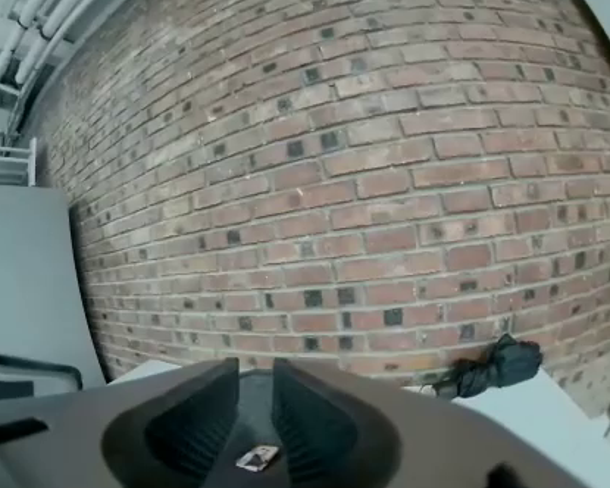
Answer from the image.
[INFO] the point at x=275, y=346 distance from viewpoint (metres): 0.559
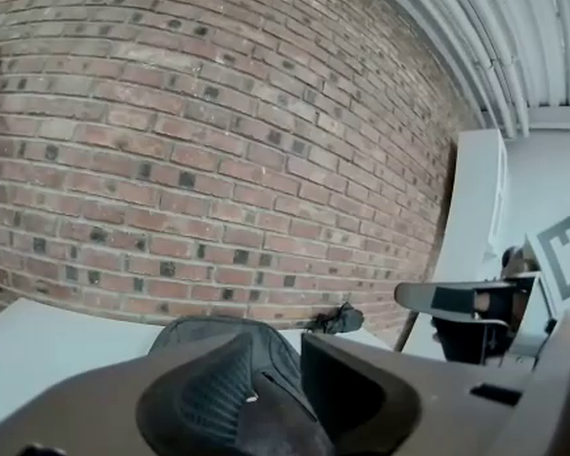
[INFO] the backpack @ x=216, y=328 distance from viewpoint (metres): 0.418
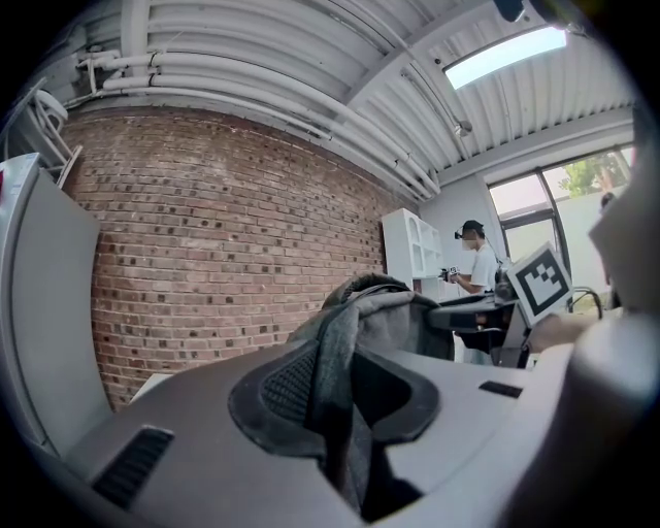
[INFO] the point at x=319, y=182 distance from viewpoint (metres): 1.259
